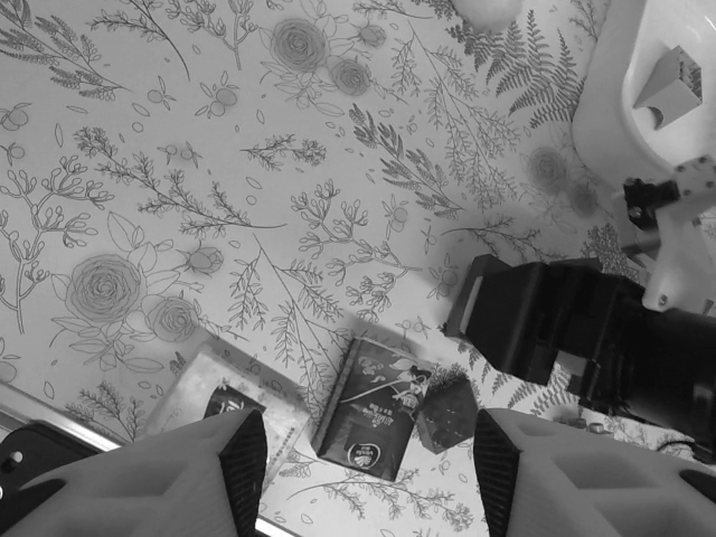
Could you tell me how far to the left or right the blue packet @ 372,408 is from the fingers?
Right by 0.004m.

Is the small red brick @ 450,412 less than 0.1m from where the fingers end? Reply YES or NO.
NO.

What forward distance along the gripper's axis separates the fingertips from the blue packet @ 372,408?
0.128m.

